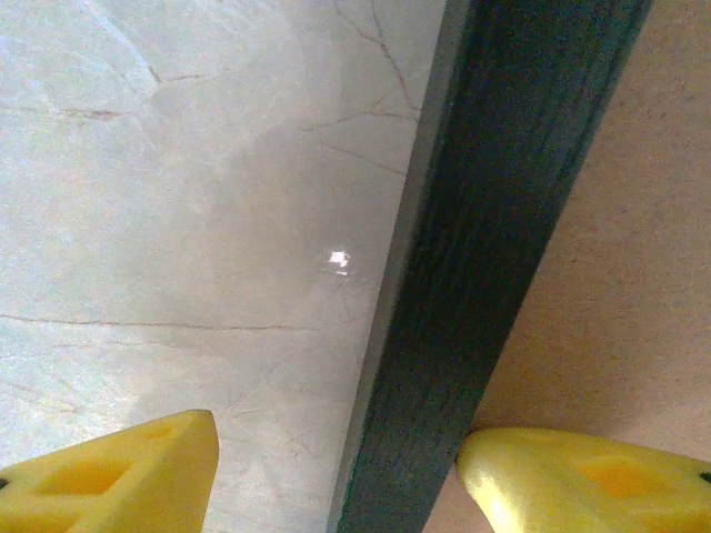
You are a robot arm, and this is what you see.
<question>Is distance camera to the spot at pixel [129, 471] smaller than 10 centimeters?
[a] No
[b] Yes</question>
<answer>[b]</answer>
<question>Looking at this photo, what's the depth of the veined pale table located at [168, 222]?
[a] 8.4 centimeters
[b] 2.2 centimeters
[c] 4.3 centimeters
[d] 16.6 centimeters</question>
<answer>[a]</answer>
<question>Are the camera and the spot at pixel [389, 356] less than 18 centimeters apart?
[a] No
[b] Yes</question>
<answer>[b]</answer>
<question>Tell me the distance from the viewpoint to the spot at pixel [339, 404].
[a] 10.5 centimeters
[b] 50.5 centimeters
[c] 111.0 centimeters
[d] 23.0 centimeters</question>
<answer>[a]</answer>
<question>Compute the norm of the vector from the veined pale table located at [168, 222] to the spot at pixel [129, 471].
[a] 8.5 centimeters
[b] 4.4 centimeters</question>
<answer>[b]</answer>
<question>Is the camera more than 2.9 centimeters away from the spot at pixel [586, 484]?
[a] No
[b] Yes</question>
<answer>[b]</answer>
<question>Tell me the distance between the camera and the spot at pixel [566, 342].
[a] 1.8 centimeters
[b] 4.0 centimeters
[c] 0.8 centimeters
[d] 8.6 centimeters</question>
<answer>[d]</answer>
